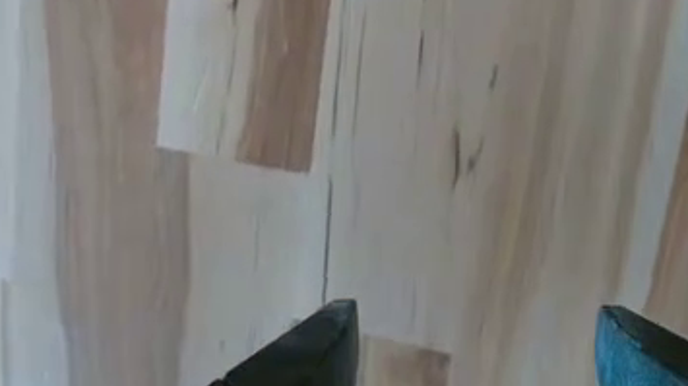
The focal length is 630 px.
Q: Roughly how much farther back than pixel x=444, y=222 is pixel x=99, y=138 (cm)?
A: 2.9
Q: What's the straight distance from pixel x=4, y=268 over to pixel x=409, y=214 (cm)?
A: 12.6
Q: Let me know the depth of pixel x=4, y=268. [cm]
A: 20.0
Q: How far away from the viewer does pixel x=526, y=130 sit (cm)?
A: 14.6
Q: Say the depth of pixel x=384, y=309. [cm]
A: 16.3
Q: Depth estimate for pixel x=312, y=212, please. [cm]
A: 16.6
Q: how far between pixel x=444, y=222 and pixel x=312, y=212
[cm]
A: 3.5
Q: In this picture, how far from the camera is pixel x=409, y=214 (cm)?
A: 15.8
